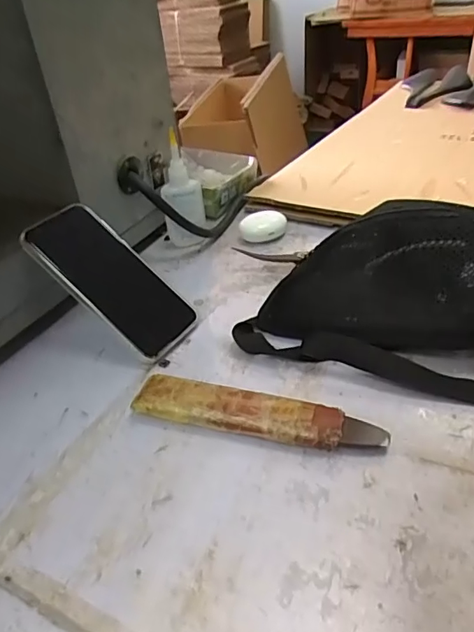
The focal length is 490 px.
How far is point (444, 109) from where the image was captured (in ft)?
2.871

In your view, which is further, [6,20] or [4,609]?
[6,20]

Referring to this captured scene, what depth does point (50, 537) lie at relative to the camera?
0.314 meters

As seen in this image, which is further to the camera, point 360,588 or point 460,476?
point 460,476

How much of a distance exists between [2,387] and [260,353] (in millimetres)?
227

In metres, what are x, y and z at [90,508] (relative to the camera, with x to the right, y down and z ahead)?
(-0.097, 0.127, 0.328)

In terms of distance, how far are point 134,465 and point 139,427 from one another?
35 millimetres

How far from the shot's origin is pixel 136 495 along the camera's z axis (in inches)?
13.13

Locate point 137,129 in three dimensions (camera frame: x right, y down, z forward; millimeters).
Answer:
(-110, -207, 547)

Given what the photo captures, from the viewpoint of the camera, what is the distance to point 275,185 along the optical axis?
665 millimetres

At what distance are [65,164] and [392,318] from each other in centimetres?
33.2

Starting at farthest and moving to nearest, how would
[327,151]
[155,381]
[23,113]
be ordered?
[327,151] → [23,113] → [155,381]

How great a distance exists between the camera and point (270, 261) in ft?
1.783

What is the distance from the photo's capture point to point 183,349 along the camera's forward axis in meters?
0.448

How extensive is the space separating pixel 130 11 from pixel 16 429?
0.422 metres

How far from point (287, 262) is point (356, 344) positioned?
0.175 metres

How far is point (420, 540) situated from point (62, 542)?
0.716 feet

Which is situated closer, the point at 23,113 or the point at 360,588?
the point at 360,588

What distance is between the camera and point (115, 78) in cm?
51.4

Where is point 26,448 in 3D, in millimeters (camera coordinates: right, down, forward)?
(-159, 100, 373)

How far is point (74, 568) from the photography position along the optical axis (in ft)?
0.973

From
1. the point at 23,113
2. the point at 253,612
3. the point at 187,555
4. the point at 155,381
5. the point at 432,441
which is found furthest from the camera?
the point at 23,113

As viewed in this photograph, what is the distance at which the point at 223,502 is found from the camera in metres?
0.322
